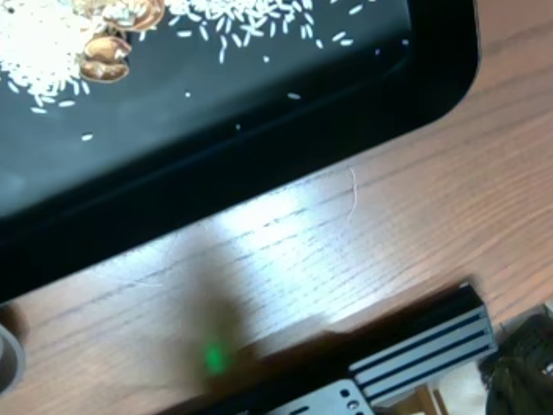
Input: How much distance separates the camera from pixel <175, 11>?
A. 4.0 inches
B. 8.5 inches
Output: B
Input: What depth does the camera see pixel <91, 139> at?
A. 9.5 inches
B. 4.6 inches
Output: A
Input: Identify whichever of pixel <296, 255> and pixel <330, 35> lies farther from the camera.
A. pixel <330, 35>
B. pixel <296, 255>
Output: B
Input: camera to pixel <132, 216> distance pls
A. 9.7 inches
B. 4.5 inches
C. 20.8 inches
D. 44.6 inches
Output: A
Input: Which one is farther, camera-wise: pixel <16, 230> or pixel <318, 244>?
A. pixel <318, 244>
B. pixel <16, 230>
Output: A
